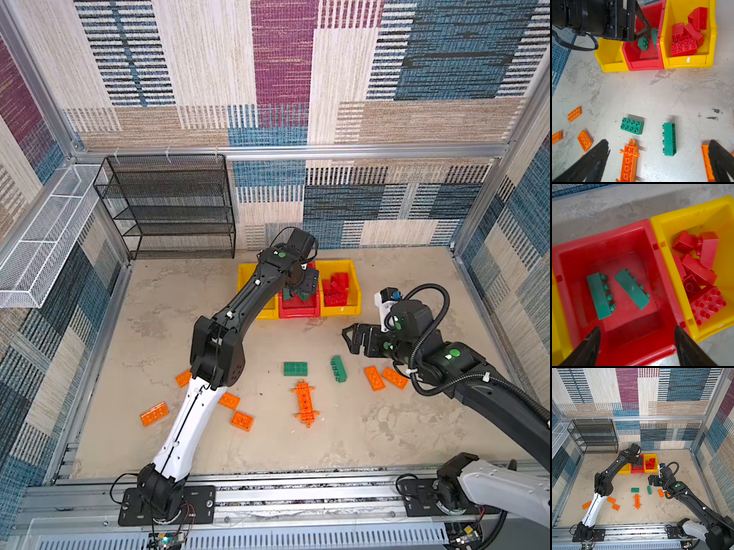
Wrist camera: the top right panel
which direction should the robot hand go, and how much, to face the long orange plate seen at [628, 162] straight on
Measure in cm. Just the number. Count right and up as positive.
[-7.2, -18.0]
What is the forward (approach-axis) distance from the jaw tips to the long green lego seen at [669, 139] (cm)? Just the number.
9.4
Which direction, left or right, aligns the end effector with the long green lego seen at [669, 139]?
right
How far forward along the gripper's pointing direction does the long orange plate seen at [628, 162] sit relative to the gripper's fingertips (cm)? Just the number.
9.1
